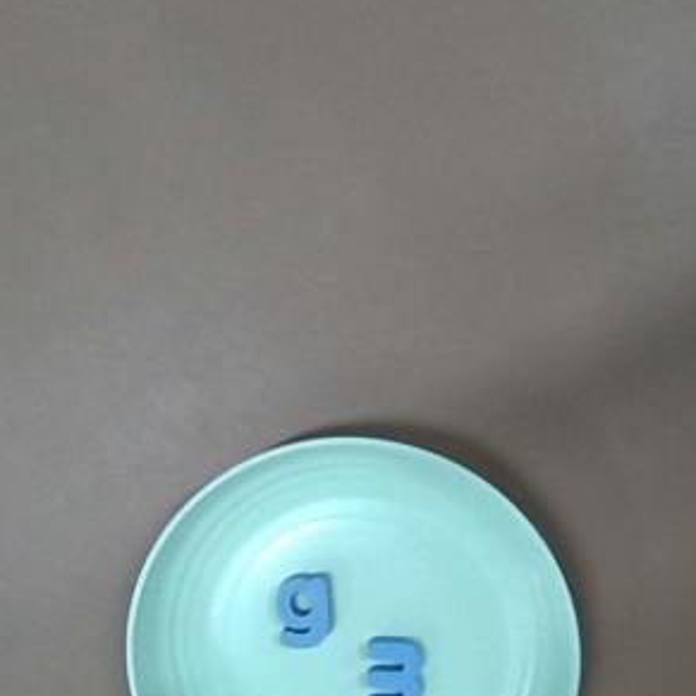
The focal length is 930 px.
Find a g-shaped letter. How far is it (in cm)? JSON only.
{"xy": [302, 608], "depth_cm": 42.7}
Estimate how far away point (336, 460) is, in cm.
40.5
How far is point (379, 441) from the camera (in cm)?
39.3
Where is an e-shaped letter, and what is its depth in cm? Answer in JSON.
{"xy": [398, 673], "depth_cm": 42.3}
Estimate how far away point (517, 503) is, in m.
0.419
